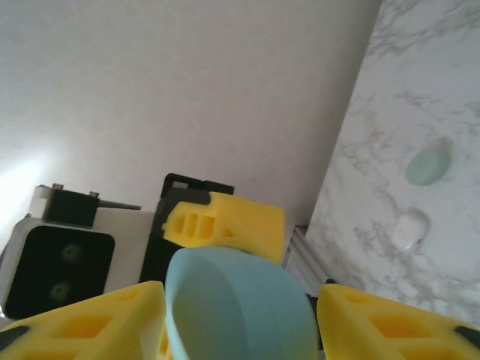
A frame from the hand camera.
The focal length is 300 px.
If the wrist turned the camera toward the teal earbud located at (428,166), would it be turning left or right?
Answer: Right.
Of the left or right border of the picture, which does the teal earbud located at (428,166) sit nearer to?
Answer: Right.
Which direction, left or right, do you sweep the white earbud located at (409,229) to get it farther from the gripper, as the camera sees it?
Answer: Right.
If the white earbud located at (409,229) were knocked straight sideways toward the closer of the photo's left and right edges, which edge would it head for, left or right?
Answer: Right.
